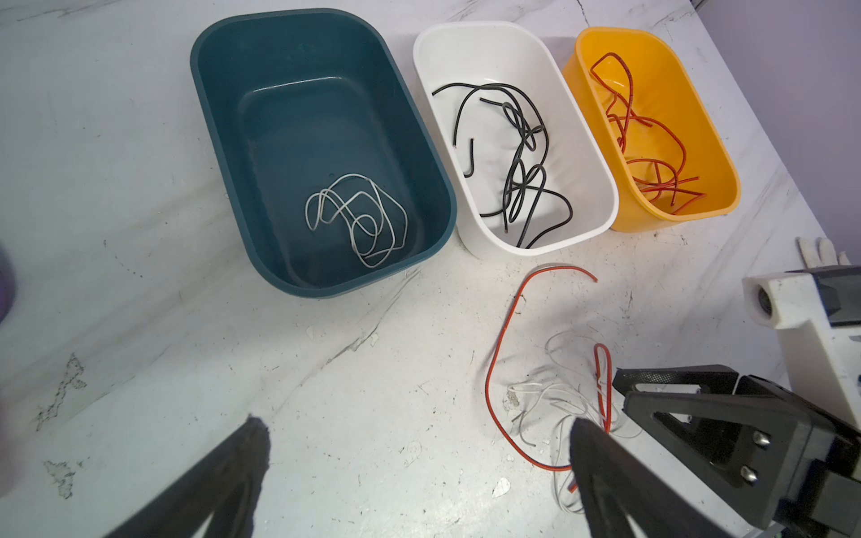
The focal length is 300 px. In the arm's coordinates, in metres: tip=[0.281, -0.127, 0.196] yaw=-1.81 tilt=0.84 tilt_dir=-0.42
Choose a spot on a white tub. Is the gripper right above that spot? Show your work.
White tub: at (476, 53)
Going straight down, the gripper lands at: (377, 405)
Gap right in the image ≈ 0.095 m
Gap up in the image ≈ 0.350 m
Image right, in the arm's axes = (cos(yaw), sin(yaw)) = (cos(-1.81), sin(-1.81)) = (-0.237, -0.972)
Image up, in the arm's axes = (-sin(yaw), cos(yaw)) = (0.972, -0.237)
Move = gap right · image right + gap up · image up = 0.095 · (-0.237, -0.972) + 0.350 · (0.972, -0.237) = (0.318, -0.175) m
Goal = tip + move = (0.281, -0.127) + (0.318, -0.175) = (0.599, -0.302) m
Distance to move = √(0.318² + (-0.175)²) = 0.363 m
Lined up (within 0.02 m)? 0.363 ≥ 0.02, so no
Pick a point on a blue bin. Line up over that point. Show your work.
Blue bin: at (312, 114)
Going straight down, the gripper lands at: (377, 405)
Gap right in the image ≈ -0.080 m
Gap up in the image ≈ 0.262 m
Image right, in the arm's axes = (cos(yaw), sin(yaw)) = (cos(-1.81), sin(-1.81)) = (-0.237, -0.972)
Image up, in the arm's axes = (-sin(yaw), cos(yaw)) = (0.972, -0.237)
Move = gap right · image right + gap up · image up = -0.080 · (-0.237, -0.972) + 0.262 · (0.972, -0.237) = (0.274, 0.016) m
Goal = tip + move = (0.281, -0.127) + (0.274, 0.016) = (0.555, -0.111) m
Distance to move = √(0.274² + 0.016²) = 0.274 m
Lined up already (within 0.02 m)? 0.274 ≥ 0.02, so no
